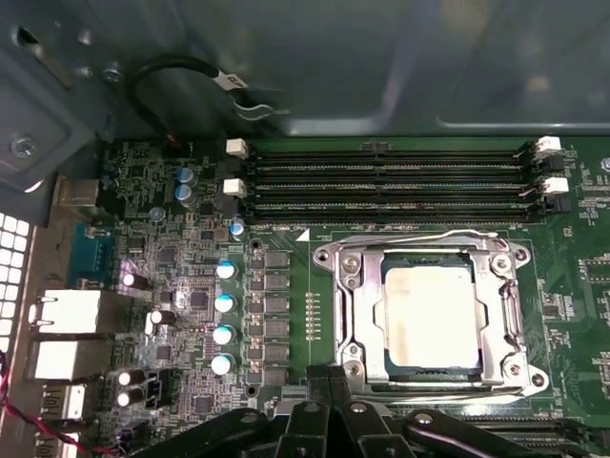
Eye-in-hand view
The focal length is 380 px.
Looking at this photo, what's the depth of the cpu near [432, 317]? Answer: About 165 mm.
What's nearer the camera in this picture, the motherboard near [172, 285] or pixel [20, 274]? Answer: Going with pixel [20, 274].
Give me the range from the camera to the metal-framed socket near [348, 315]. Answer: 169 mm or so.
